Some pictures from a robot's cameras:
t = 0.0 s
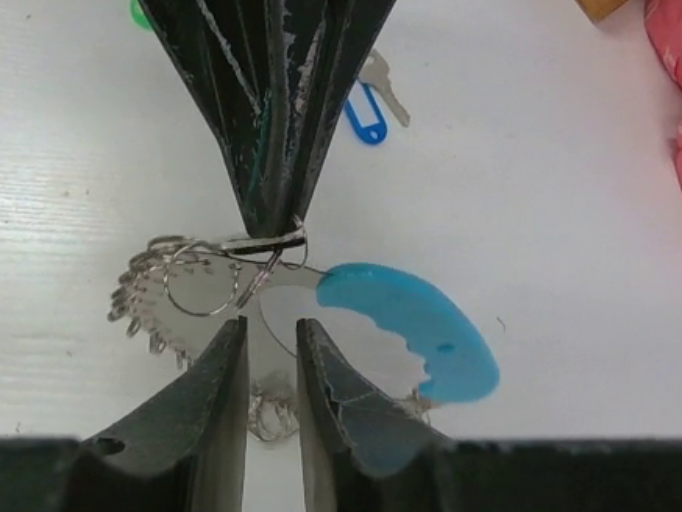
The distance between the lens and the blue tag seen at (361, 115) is 14.3 inches.
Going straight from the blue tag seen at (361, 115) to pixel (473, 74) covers 3.6 inches.
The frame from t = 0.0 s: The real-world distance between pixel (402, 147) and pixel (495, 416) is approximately 6.5 inches.
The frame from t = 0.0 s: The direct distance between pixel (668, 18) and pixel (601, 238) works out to 6.6 inches.
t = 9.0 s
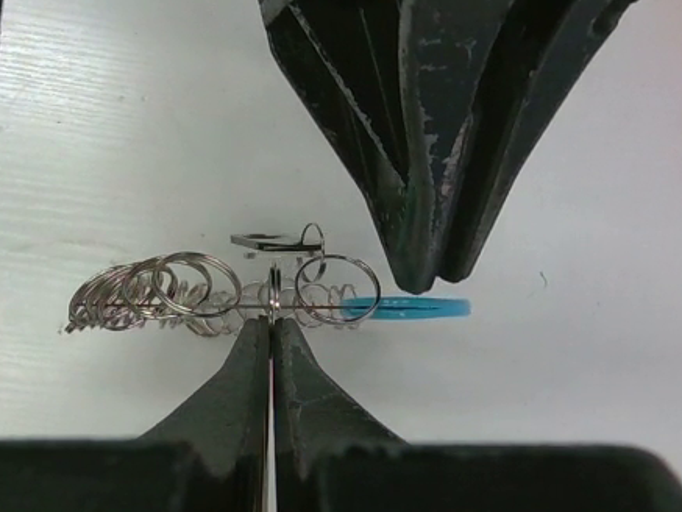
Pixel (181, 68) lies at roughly 11.5 inches from the camera.
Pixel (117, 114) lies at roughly 11.1 inches from the camera.
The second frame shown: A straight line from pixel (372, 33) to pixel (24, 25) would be 8.6 inches long.
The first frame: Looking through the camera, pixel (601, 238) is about 16.2 inches away.
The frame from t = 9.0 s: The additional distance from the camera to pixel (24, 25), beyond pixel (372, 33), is 5.6 inches.
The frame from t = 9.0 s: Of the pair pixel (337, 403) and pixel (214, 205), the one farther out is pixel (214, 205).
